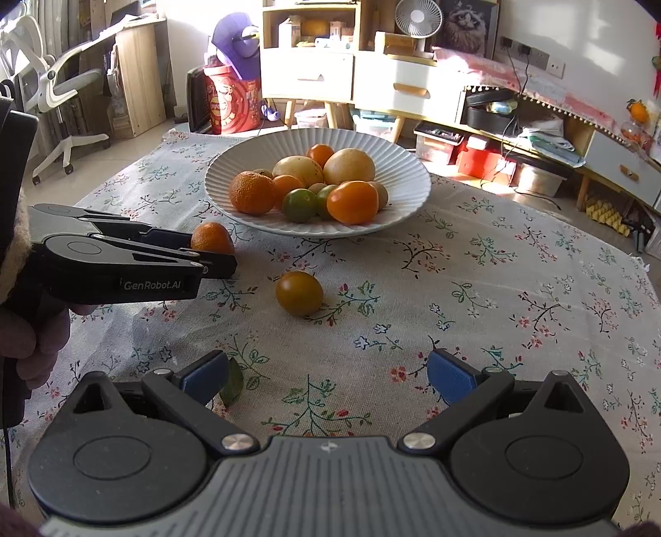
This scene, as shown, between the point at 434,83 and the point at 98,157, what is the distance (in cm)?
169.2

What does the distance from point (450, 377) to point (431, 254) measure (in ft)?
0.506

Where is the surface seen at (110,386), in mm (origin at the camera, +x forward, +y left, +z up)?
(64, 59, -29)

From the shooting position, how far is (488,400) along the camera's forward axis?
68 mm

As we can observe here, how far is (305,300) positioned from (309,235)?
4.3cm

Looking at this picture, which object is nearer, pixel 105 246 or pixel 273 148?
pixel 105 246

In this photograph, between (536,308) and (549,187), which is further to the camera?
(549,187)

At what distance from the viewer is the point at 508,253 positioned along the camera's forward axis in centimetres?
25.5

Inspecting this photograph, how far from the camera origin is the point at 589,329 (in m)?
0.193

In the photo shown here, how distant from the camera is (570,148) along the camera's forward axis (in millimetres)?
788

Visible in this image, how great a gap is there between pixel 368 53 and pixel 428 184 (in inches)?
36.12

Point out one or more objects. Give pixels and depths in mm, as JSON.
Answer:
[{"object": "small tomato", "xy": [299, 293], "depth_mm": 192}]

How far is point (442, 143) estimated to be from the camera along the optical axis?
3.394 ft

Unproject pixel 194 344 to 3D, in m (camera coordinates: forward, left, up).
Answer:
(0.182, 0.085, -0.041)

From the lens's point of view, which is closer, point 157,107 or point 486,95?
point 486,95

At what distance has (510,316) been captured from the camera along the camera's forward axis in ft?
0.669

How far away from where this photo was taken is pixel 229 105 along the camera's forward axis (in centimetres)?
116.9

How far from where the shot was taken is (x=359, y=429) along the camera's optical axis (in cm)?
14.7
